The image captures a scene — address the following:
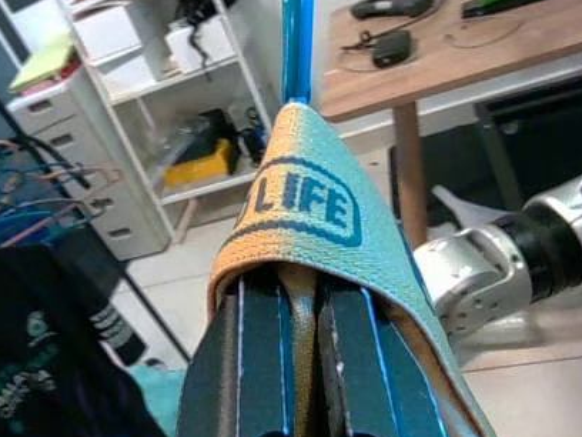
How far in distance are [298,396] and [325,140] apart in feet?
0.179

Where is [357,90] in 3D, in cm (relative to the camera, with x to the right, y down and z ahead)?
(11.4, -22.3, 100.3)

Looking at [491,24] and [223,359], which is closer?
[223,359]

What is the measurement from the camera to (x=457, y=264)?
0.406 meters

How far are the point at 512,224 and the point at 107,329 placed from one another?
2.475 ft

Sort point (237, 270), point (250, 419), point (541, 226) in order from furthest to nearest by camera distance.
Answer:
point (541, 226) > point (237, 270) > point (250, 419)

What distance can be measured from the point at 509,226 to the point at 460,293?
0.071m

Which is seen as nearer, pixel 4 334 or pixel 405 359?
pixel 405 359

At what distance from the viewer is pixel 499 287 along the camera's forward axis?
0.397 metres

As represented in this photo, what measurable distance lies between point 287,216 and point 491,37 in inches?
39.40

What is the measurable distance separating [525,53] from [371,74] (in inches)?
10.00

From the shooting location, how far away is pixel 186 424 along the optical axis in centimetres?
7.2

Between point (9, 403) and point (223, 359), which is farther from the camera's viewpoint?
point (9, 403)

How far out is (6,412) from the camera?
2.956ft

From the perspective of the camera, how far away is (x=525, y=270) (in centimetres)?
40.3

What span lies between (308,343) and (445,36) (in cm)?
106.7

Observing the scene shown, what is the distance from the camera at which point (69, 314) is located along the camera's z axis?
0.960 meters

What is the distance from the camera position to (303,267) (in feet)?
0.295

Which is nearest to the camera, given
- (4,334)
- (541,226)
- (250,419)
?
(250,419)

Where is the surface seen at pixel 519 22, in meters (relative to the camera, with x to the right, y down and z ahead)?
(0.390, -0.337, 0.994)

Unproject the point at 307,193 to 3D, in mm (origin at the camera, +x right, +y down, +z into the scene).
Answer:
(3, -4, 99)

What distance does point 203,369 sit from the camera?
7.7 centimetres

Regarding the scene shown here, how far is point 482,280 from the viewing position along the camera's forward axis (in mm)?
396
